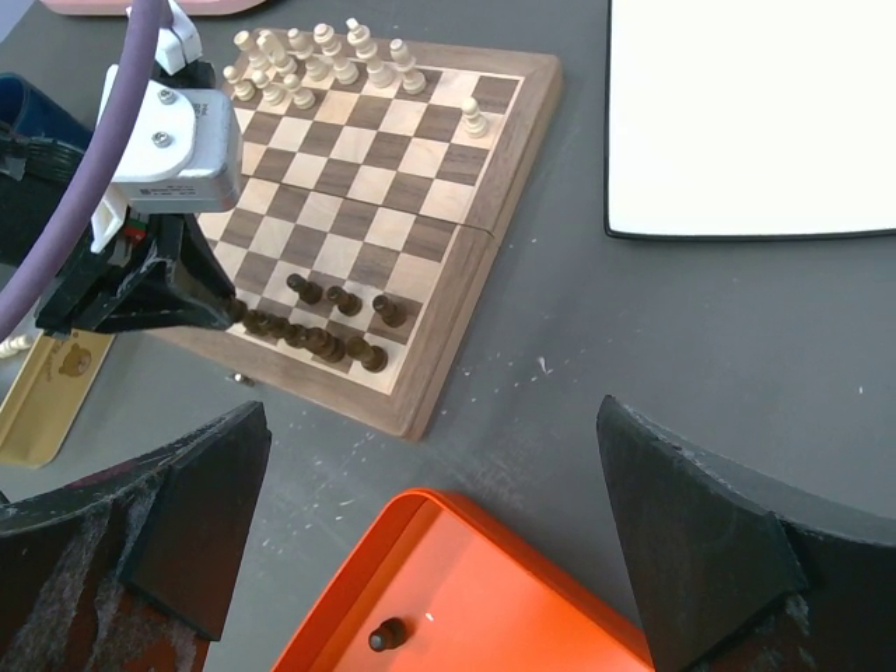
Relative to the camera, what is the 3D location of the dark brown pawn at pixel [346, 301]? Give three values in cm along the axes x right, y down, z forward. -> -6.6, -2.5, 35.7
